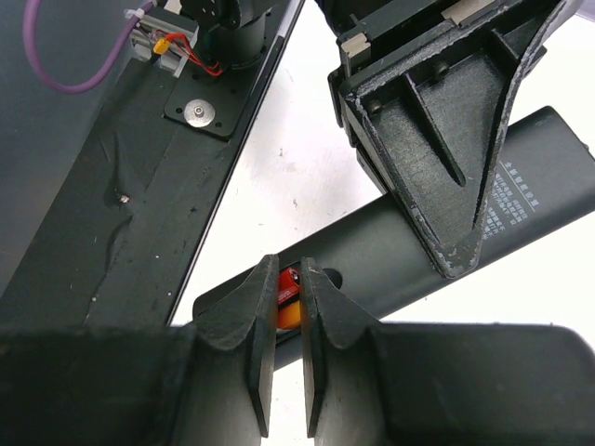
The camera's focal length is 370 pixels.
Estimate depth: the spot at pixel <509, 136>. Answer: around 5.9 inches
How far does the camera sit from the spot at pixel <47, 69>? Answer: around 13.7 inches
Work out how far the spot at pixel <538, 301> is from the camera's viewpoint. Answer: around 14.3 inches
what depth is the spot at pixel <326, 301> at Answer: around 3.8 inches
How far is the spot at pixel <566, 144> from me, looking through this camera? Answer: around 5.7 inches
